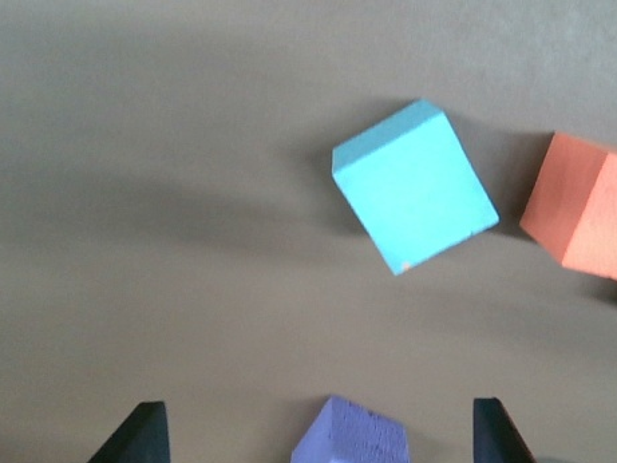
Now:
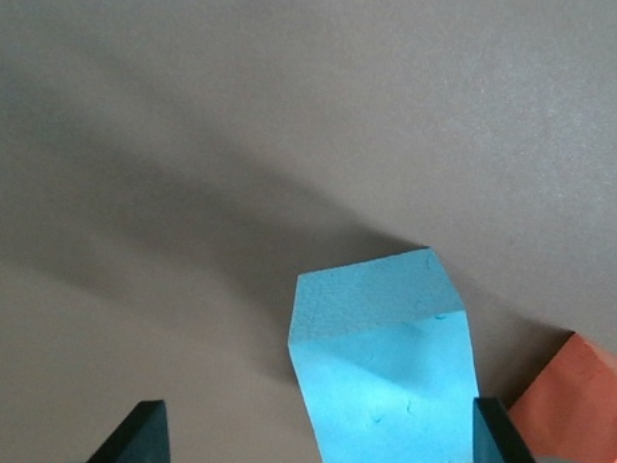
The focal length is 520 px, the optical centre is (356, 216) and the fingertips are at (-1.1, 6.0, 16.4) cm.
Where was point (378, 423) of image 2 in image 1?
[412, 214]
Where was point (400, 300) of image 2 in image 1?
[403, 125]
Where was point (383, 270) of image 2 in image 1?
[390, 121]
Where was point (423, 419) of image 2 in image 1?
[442, 201]
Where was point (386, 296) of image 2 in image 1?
[393, 128]
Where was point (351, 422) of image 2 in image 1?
[393, 217]
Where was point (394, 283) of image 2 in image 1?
[398, 122]
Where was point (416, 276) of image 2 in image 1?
[412, 113]
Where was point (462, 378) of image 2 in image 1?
[459, 161]
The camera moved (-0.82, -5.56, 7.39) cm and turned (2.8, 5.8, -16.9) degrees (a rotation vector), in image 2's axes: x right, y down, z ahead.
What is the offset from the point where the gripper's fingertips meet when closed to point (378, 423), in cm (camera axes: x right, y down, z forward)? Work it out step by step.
Match in image 1: (412, 214)
Lens distortion: small
Without the rotation = (412, 214) rotated by (-2.8, -5.8, 16.9) degrees = (354, 248)
Shift in y = 248 − 423 = -175 px
Pixels from centre = 248 − 216 = 32 px
Depth = (focal length × move down − pixels from centre × move ahead) / shift = (520 × (-5.56) − 32 × 7.39) / (-175) = (-2891.2 − 236.48) / (-175) = -3127.68 / (-175) = 17.9 cm
Right of the camera = (x − centre x) × depth / focal length = (378 − 356) × 17.9 / 520 = 0.8 cm
Down from the camera = (y − centre y) × depth / focal length = (423 − 216) × 17.9 / 520 = 7.1 cm
From the fingertips = (right, down, depth) − fingertips = (0.8, 7.1, 17.9) − (-1.1, 6.0, 16.4) = (1.9, 1.1, 1.5) cm
Between the fingers? maybe
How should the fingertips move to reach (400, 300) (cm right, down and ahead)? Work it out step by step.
Match in image 1: (403, 125)
Lens distortion: small
Without the rotation = (403, 125) rotated by (-2.8, -5.8, 16.9) degrees = (371, 161)
Shift in y = 161 − 300 = -139 px
Pixels from centre = 161 − 216 = -55 px
Depth = (focal length × move down − pixels from centre × move ahead) / shift = (520 × (-5.56) − (-55) × 7.39) / (-139) = (-2891.2 − (-406.45)) / (-139) = -2484.75 / (-139) = 17.9 cm
Right of the camera = (x − centre x) × depth / focal length = (400 − 356) × 17.9 / 520 = 1.5 cm
Down from the camera = (y − centre y) × depth / focal length = (300 − 216) × 17.9 / 520 = 2.9 cm
From the fingertips = (right, down, depth) − fingertips = (1.5, 2.9, 17.9) − (-1.1, 6.0, 16.4) = (2.6, -3.1, 1.5) cm
Between the fingers? no
